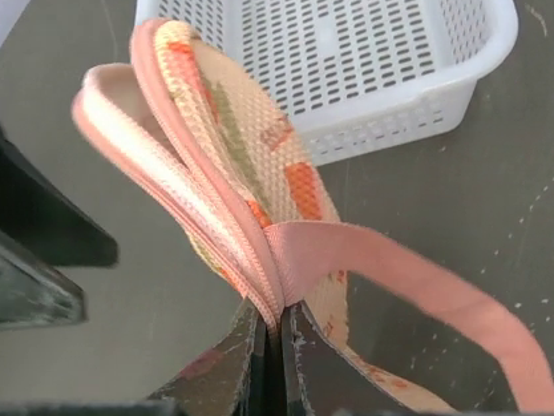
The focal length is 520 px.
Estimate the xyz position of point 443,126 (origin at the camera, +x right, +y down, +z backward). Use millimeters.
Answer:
(120, -58, -374)

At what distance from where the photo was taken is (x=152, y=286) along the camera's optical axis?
0.44 m

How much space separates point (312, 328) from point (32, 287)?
0.13 metres

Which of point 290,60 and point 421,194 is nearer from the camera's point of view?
point 421,194

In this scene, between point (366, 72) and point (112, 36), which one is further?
point (112, 36)

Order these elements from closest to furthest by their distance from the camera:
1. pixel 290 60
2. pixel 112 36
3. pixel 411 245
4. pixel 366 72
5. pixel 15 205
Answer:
1. pixel 15 205
2. pixel 411 245
3. pixel 366 72
4. pixel 290 60
5. pixel 112 36

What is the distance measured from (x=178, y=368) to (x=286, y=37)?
0.32 m

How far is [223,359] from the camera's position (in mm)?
94

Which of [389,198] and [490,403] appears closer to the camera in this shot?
[490,403]

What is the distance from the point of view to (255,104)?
157 millimetres

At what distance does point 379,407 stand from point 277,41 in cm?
47.1

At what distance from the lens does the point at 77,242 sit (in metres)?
0.27

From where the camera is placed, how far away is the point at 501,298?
327 millimetres

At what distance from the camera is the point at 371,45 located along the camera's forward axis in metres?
0.46

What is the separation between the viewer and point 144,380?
40.4 centimetres

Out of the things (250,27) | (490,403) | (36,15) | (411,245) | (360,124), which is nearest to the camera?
(490,403)

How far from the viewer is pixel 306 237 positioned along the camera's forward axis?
0.447ft

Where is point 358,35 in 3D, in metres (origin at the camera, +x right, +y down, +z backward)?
(0.072, -0.153, -0.468)

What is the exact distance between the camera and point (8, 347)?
0.48 metres

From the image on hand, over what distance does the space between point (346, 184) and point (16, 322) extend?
0.27 m

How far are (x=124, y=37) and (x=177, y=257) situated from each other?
0.31 m

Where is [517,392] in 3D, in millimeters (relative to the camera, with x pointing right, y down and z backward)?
(140, 107, -293)

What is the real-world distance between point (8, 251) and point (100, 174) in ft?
1.15
